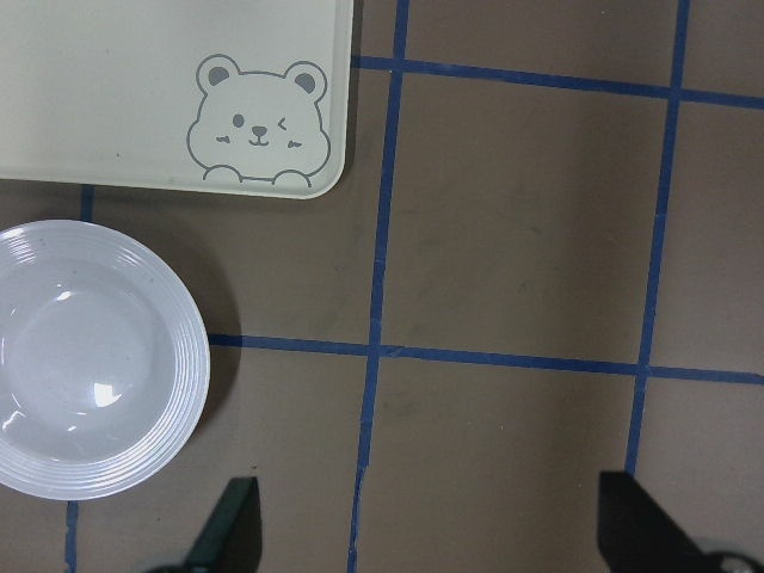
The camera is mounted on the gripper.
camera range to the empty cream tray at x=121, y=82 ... 0.447 m
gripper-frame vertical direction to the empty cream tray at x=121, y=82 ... Up
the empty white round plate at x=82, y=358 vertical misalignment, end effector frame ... Down: 0.035 m
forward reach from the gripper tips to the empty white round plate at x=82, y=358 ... 0.297 m
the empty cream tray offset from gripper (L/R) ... Left: 0.225 m
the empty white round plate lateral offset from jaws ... Left: 0.263 m
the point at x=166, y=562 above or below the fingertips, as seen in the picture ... Below
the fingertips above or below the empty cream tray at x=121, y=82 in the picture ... Below
